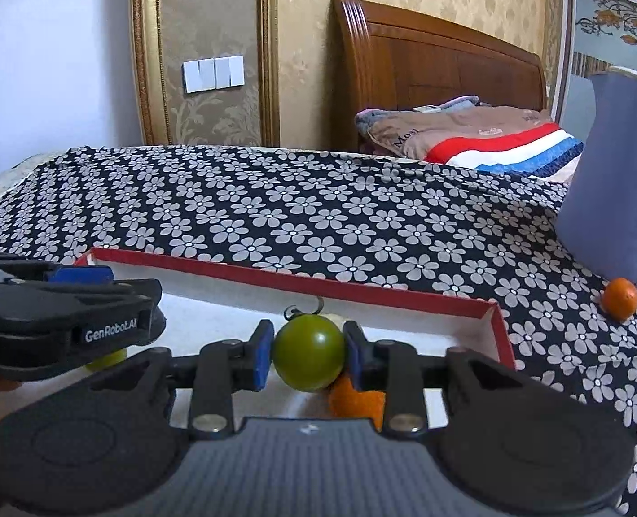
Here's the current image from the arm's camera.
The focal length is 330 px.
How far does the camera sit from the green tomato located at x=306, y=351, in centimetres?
12.2

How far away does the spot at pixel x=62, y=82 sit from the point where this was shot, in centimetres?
61.6

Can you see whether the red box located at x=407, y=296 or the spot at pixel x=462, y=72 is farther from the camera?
spot at pixel x=462, y=72

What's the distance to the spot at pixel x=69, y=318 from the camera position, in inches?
3.2

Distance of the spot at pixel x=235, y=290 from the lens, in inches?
9.0

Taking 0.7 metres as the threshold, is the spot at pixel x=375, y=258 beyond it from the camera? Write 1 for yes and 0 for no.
0

